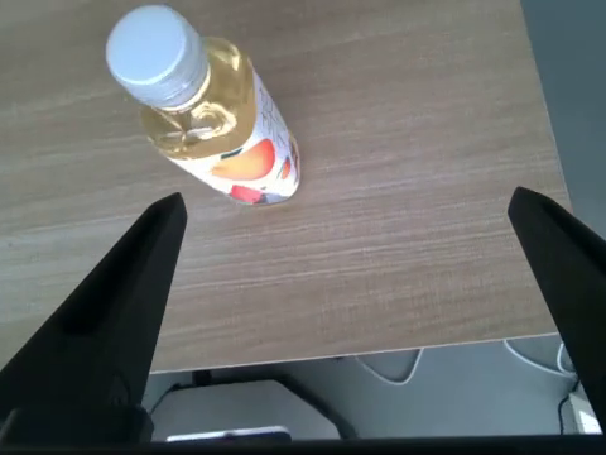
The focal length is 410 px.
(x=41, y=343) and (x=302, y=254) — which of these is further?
(x=302, y=254)

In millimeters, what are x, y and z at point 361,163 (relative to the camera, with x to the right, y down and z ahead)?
(49, -53, 337)

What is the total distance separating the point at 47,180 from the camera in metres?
0.387

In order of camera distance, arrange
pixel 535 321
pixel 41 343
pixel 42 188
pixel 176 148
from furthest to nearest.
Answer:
pixel 42 188 > pixel 535 321 > pixel 176 148 > pixel 41 343

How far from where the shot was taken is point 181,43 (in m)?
0.172

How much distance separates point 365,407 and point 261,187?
898 mm

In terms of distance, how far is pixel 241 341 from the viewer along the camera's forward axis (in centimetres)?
32.7

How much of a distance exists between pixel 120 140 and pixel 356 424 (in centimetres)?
91.2

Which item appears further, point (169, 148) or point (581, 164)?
point (581, 164)

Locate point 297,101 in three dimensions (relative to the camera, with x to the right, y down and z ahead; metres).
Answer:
(-0.005, -0.110, 0.357)

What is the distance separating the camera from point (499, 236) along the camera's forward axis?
0.311m

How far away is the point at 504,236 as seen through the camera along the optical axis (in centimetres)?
31.0

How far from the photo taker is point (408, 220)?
0.323 meters

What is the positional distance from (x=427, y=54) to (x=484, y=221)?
150 millimetres

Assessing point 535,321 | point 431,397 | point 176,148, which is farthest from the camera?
point 431,397

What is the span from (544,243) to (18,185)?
1.455 feet

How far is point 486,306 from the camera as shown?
304 mm

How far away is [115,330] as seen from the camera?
77 millimetres

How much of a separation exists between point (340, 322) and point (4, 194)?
340 millimetres

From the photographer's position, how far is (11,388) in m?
0.065

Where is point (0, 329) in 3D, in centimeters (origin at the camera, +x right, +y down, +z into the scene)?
(-26.8, 9.0, 36.5)

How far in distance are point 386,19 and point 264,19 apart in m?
0.113

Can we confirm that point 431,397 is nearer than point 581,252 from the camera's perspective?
No
